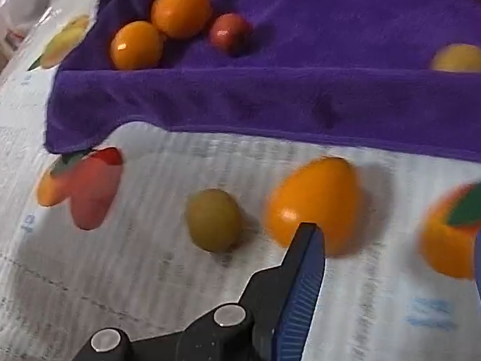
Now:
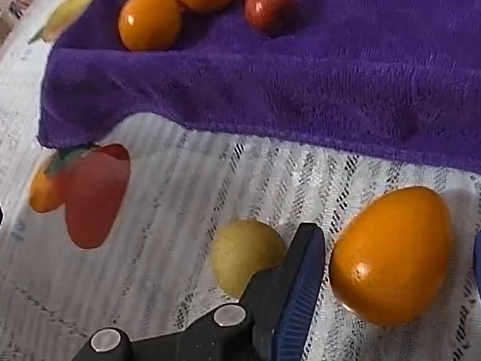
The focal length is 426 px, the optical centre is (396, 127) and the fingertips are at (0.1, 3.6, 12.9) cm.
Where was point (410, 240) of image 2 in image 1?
[324, 192]
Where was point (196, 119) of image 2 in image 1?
[175, 122]
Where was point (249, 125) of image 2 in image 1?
[215, 124]
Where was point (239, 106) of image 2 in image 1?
[207, 109]
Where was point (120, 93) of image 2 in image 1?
[114, 104]
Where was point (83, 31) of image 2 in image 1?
[82, 56]
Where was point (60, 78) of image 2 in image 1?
[64, 94]
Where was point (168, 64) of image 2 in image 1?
[152, 78]
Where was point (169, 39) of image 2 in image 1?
[152, 61]
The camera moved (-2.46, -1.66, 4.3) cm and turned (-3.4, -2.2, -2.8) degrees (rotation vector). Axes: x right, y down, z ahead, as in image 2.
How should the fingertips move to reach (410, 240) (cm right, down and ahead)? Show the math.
Match in image 1: (324, 192)
Lens distortion: small
Corrected for the turn = (324, 192) rotated by (3.4, 2.2, 2.8) degrees = (339, 163)
Parallax in y = 163 − 240 = -77 px
Pixels from centre = 163 − 127 = 36 px
Depth = (focal length × move down − pixels from centre × move ahead) ÷ parallax = (426 × (-1.66) − 36 × 4.3) ÷ (-77) = (-707.16 − 154.8) ÷ (-77) = -861.96 ÷ (-77) = 11.2 cm
Right of the camera = (x − centre x) × depth ÷ focal length = (410 − 396) × 11.2 ÷ 426 = 0.4 cm
Down from the camera = (y − centre y) × depth ÷ focal length = (240 − 127) × 11.2 ÷ 426 = 3.0 cm
From the fingertips = (right, down, depth) − fingertips = (0.4, 3.0, 11.2) − (0.1, 3.6, 12.9) = (0.3, -0.6, -1.7) cm
Between the fingers? maybe
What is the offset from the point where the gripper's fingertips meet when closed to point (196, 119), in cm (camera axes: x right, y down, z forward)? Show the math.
Match in image 1: (175, 122)
Lens distortion: noticeable, but triangulation still works here
Corrected for the turn = (175, 122) rotated by (3.4, 2.2, 2.8) degrees = (196, 87)
Parallax in y = 87 − 119 = -32 px
Pixels from centre = 87 − 127 = -40 px
Depth = (focal length × move down − pixels from centre × move ahead) ÷ parallax = (426 × (-1.66) − (-40) × 4.3) ÷ (-32) = (-707.16 − (-172)) ÷ (-32) = -535.16 ÷ (-32) = 16.7 cm
Right of the camera ≈ -8.5 cm
Down from the camera ≈ -0.4 cm
From the fingertips = (right, down, depth) − fingertips = (-8.5, -0.4, 16.7) − (0.1, 3.6, 12.9) = (-8.6, -4.0, 3.8) cm
Between the fingers? no
